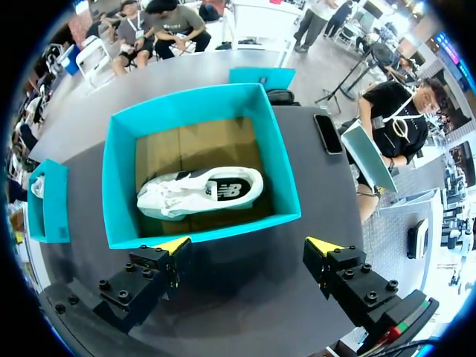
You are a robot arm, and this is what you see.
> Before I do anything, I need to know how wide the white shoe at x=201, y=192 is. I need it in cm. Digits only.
7.9
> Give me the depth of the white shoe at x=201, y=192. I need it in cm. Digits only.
27.7
